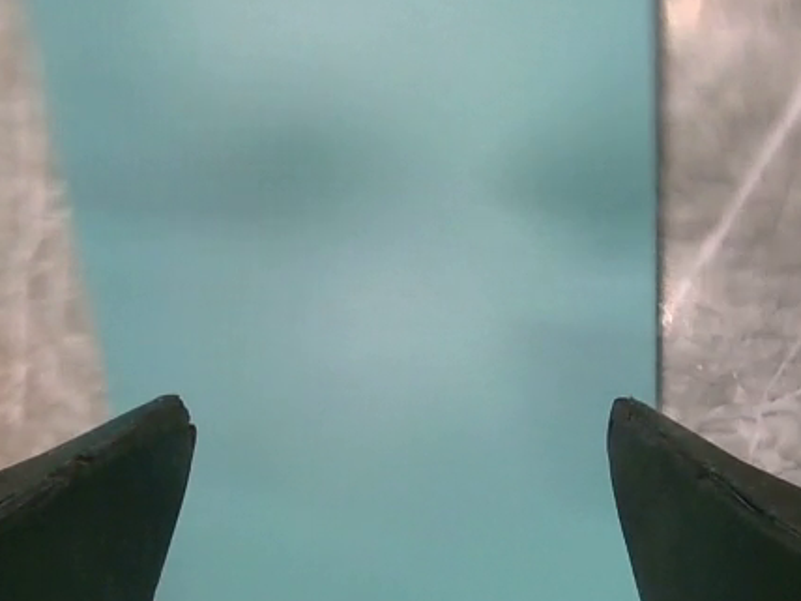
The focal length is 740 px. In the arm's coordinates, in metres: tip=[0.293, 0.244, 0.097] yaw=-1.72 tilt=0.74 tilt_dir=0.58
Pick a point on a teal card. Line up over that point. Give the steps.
Teal card: at (352, 105)
Going straight down, the gripper lands at: (569, 295)
Offset right in the picture ~ -0.078 m
Offset up in the picture ~ 0.054 m
Picture right, in the arm's axes = (cos(yaw), sin(yaw)) = (cos(-1.72), sin(-1.72)) = (-0.149, -0.989)
Picture up, in the arm's axes = (-sin(yaw), cos(yaw)) = (0.989, -0.149)
Move = offset right * picture right + offset up * picture up = -0.078 * (-0.149, -0.989) + 0.054 * (0.989, -0.149) = (0.065, 0.069) m
New position = tip + move = (0.293, 0.244) + (0.065, 0.069) = (0.358, 0.313) m
Distance to move = sqrt(0.065**2 + 0.069**2) = 0.095 m
Lined up before the move (within 0.02 m)? 0.095 >= 0.02, so no
